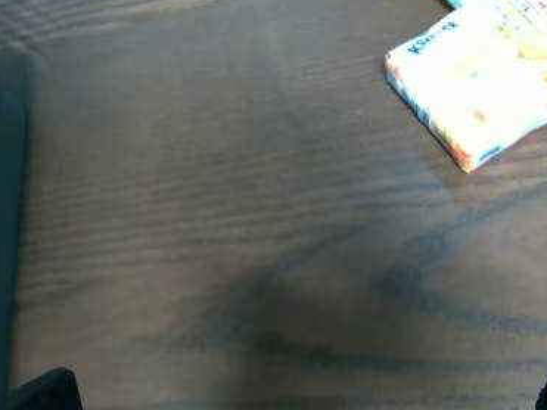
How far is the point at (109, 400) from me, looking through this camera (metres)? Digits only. 0.233
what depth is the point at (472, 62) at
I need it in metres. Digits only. 0.232
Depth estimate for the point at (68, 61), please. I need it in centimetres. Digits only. 33.2
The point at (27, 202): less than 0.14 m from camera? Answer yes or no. No.
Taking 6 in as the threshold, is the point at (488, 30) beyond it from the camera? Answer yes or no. Yes.
